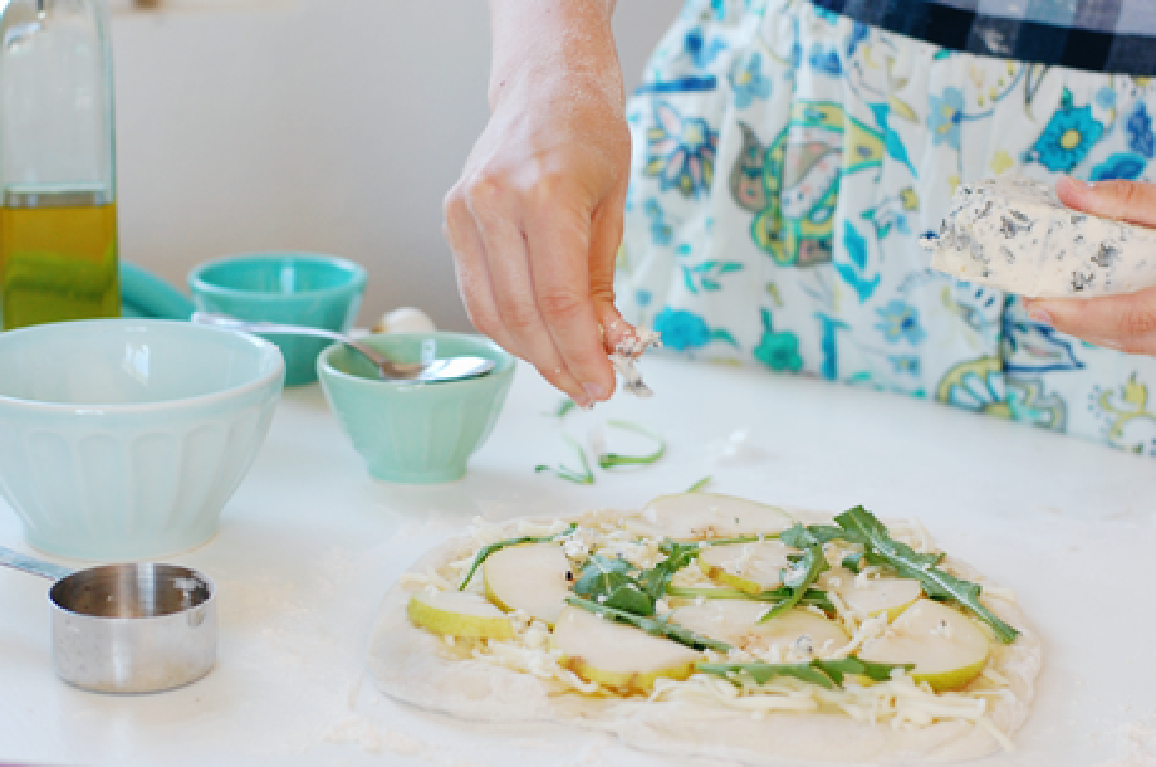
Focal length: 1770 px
- sensor-to-pear slice at <762, 634> distance (inches): 30.4
- the turquoise bowl at <413, 408> width across (inches): 3.6
- real length of the uncooked flatbread crust (inches): 10.5
- the arugula leaf at <807, 670> longest dimension (inches): 3.5
- lens-to-turquoise bowl at <413, 408> distance (inches): 36.5
- direct distance the arugula leaf at <807, 670>–the uncooked flatbread crust at <682, 717> (inches): 2.2
